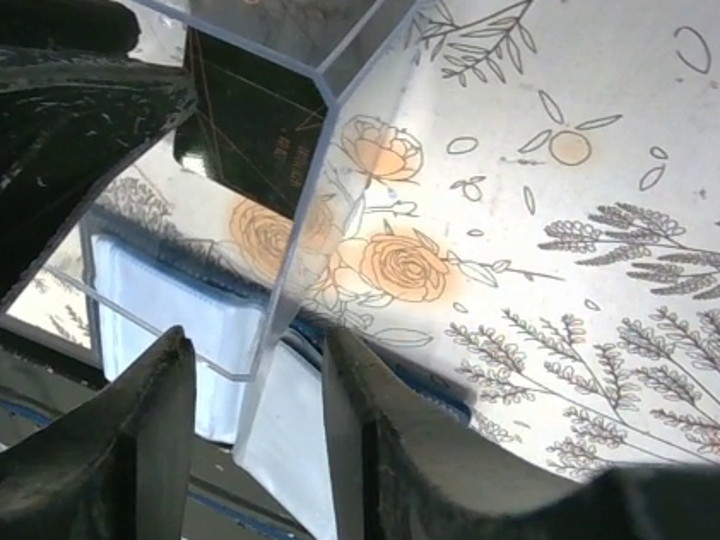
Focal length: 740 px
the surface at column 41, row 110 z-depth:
13.2 cm
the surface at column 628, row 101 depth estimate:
16.7 cm
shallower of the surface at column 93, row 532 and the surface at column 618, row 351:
The surface at column 93, row 532
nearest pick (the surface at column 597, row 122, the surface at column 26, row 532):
The surface at column 26, row 532
